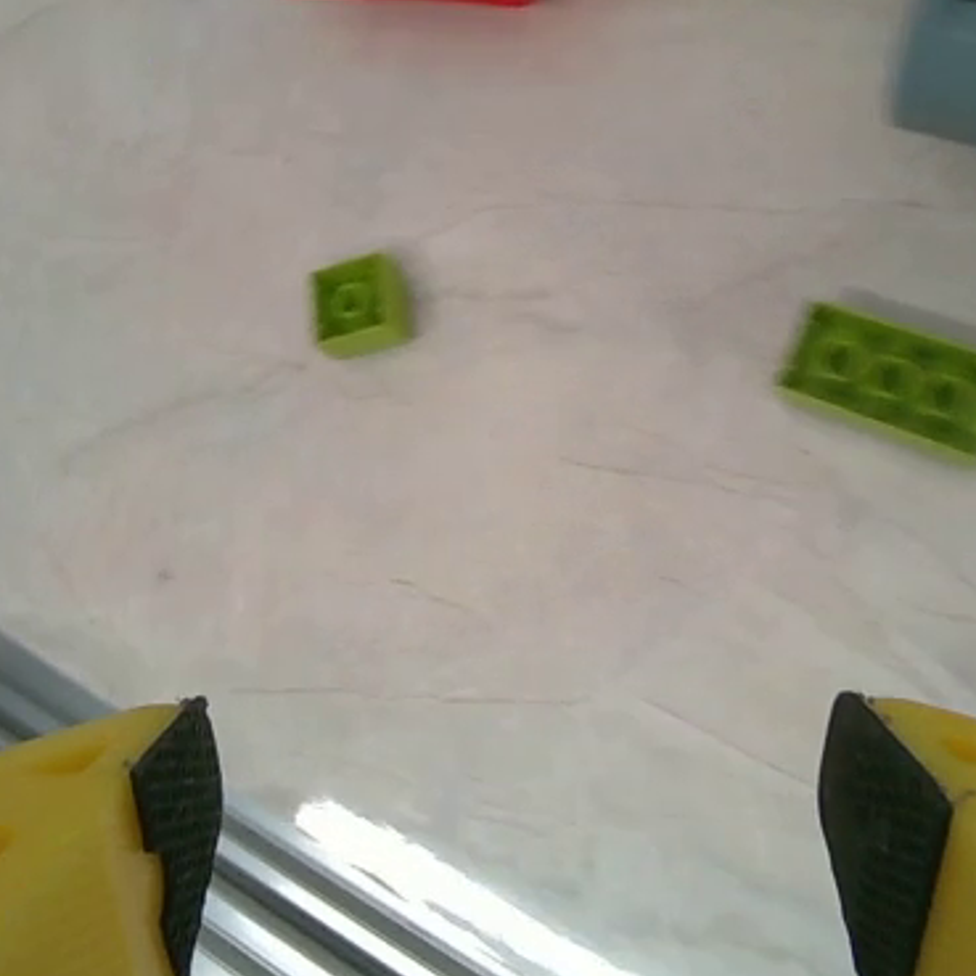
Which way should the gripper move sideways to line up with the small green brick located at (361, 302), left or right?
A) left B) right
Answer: A
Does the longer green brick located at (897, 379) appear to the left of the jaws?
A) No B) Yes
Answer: A
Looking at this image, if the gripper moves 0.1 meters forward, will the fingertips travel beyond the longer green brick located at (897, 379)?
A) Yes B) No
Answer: B
